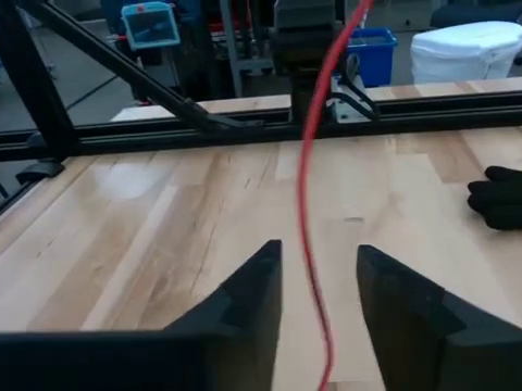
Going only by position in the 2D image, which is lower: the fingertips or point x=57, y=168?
the fingertips
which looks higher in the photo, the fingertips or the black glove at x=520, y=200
the black glove at x=520, y=200
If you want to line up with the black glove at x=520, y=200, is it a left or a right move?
right
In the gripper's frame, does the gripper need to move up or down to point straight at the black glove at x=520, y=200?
down
